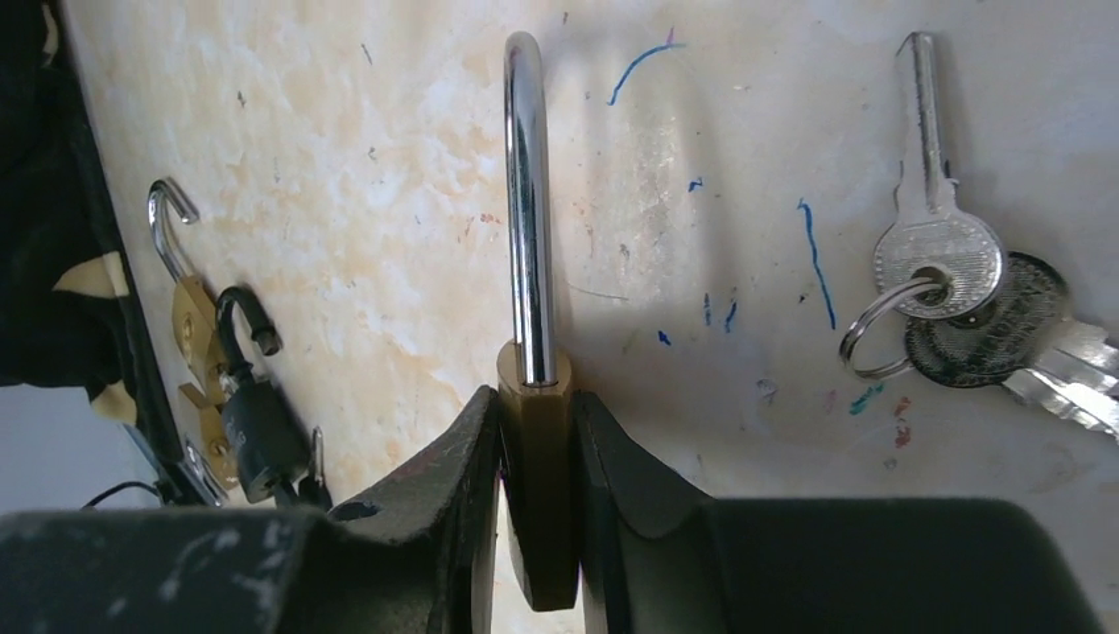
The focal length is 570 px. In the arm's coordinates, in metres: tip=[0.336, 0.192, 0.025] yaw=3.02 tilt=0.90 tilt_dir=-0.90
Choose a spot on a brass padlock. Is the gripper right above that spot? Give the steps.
Brass padlock: at (536, 528)
Where the gripper would land: (572, 387)
Error right in the picture ≈ 0.019 m, ignoring height (the point only appears left of the landing spot because of the viewpoint)
Error up in the picture ≈ -0.018 m
Picture right, in the arm's axes = (cos(yaw), sin(yaw)) = (cos(3.02), sin(3.02)) = (-0.993, 0.121)
Picture up, in the arm's axes = (-sin(yaw), cos(yaw)) = (-0.121, -0.993)
Move = error right · picture right + error up · picture up = 0.019 · (-0.993, 0.121) + (-0.018) · (-0.121, -0.993) = (-0.017, 0.020) m
Target = tip + move = (0.336, 0.192) + (-0.017, 0.020) = (0.319, 0.212) m
Distance to move = √((-0.017)² + 0.020²) = 0.026 m
Lined up (within 0.02 m)? 0.026 ≥ 0.02, so no
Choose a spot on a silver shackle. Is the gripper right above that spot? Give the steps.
Silver shackle: at (525, 198)
Where the gripper would land: (572, 387)
Error right in the picture ≈ 0.008 m, ignoring height (the point only appears left of the landing spot because of the viewpoint)
Error up in the picture ≈ 0.052 m
Picture right, in the arm's axes = (cos(yaw), sin(yaw)) = (cos(3.02), sin(3.02)) = (-0.993, 0.121)
Picture up, in the arm's axes = (-sin(yaw), cos(yaw)) = (-0.121, -0.993)
Move = error right · picture right + error up · picture up = 0.008 · (-0.993, 0.121) + 0.052 · (-0.121, -0.993) = (-0.014, -0.051) m
Target = tip + move = (0.336, 0.192) + (-0.014, -0.051) = (0.322, 0.141) m
Distance to move = √((-0.014)² + (-0.051)²) = 0.053 m
Lined up (within 0.02 m)? 0.053 ≥ 0.02, so no
